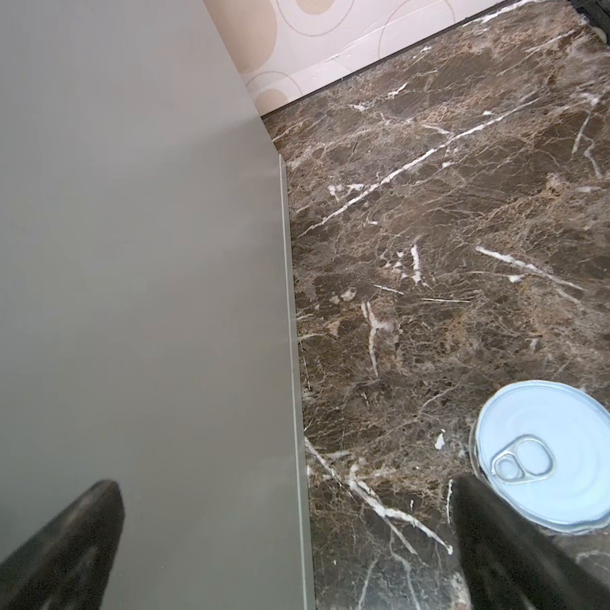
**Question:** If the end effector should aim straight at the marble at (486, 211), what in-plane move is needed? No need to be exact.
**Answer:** Slide 20 centimetres to the right and 1 centimetre up.

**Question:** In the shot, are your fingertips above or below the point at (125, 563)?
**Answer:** The fingertips appear above the point at (125, 563) in the shot.

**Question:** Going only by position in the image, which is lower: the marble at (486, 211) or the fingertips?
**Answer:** In the image, the fingertips appear lower than the marble at (486, 211).

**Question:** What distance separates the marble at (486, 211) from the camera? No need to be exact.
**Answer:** Estimated at 33 centimetres.

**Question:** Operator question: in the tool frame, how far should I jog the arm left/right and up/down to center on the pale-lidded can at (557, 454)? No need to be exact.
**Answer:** To line the gripper up with the pale-lidded can at (557, 454) in its own frame, it should move 16 centimetres to the right and 7 centimetres down.

